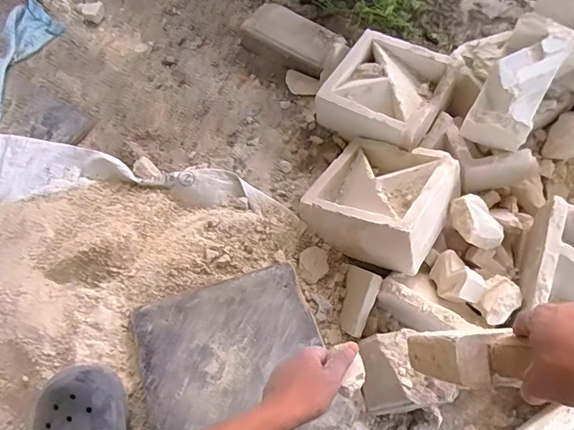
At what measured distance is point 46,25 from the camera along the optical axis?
102.4cm

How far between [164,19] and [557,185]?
35.31 inches

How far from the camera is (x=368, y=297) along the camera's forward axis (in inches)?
27.55

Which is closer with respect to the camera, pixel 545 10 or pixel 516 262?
pixel 516 262

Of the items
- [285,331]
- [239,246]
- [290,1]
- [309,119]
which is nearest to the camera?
[285,331]

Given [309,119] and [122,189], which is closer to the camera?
[122,189]

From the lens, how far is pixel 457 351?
0.441 metres

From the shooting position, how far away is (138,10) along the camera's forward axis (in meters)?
1.084

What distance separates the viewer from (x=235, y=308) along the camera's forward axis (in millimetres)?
675

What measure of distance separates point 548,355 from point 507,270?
49.1cm

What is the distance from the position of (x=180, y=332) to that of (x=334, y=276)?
25.4 cm

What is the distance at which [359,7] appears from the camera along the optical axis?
3.233ft

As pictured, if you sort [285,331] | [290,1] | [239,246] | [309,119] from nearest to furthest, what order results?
[285,331] < [239,246] < [309,119] < [290,1]

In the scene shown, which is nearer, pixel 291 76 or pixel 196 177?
pixel 196 177

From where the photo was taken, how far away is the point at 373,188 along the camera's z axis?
29.81 inches

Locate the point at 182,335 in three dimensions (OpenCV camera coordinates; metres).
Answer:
(-0.145, 0.168, 0.653)

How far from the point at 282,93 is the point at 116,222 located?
42.2cm

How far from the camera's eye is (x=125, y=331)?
660 mm

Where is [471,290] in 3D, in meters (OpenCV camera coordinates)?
(0.275, 0.112, 0.688)

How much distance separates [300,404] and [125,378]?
286 mm

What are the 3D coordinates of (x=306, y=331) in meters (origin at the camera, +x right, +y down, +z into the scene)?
(0.027, 0.165, 0.660)

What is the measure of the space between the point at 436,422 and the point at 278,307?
0.267 m

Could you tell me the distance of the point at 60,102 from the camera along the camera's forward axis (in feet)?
2.993
